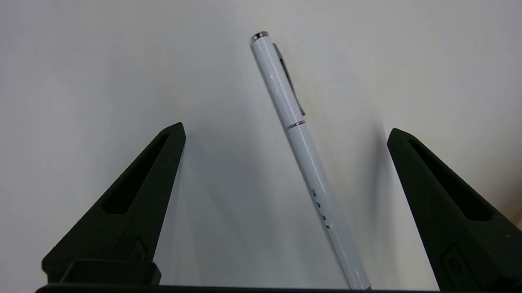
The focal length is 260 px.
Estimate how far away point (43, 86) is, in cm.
13.2
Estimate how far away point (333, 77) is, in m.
0.147
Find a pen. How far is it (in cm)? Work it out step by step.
Position in the image: (303, 158)
Opposite edges: (298, 166), (319, 158)
Size in pixels = √((319 - 298)² + (166 - 158)²) = 22 px
Actual size ≈ 1.2 cm
Depth = focal length · actual size / size in pixels = 260 · 1.2 / 22 = 14.2 cm
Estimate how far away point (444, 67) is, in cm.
15.2
